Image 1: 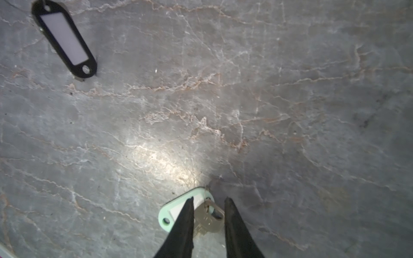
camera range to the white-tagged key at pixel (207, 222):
10.3 centimeters.
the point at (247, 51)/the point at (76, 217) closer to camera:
The point at (247, 51).
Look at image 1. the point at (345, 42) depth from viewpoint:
9.6 centimeters.
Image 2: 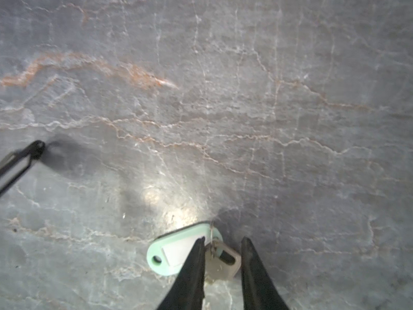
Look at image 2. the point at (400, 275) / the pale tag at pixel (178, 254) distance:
12.2 centimeters.
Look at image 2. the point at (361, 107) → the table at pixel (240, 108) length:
6.2 centimeters.
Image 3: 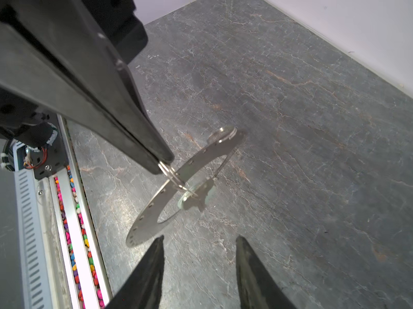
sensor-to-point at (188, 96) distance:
43.8 centimeters.
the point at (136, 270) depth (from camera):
7.1 centimeters.
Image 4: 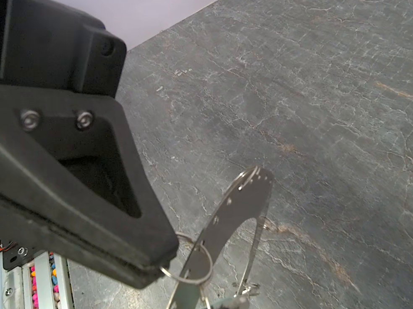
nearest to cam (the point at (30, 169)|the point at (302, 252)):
The point at (30, 169).
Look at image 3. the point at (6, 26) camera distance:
5.7 centimeters.
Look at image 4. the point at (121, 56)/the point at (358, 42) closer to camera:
The point at (121, 56).
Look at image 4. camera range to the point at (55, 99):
11.2 centimeters.
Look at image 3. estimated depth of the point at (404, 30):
38.1 centimeters.
